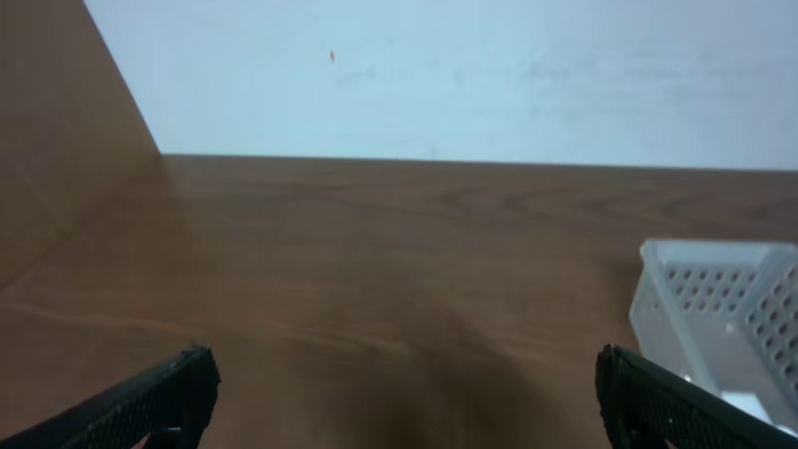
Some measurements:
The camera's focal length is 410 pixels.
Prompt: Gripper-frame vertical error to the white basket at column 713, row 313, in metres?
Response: down by 0.175m

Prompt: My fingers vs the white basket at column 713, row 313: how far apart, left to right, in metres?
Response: right by 0.302m

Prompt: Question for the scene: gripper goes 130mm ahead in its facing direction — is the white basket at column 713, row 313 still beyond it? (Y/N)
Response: Y

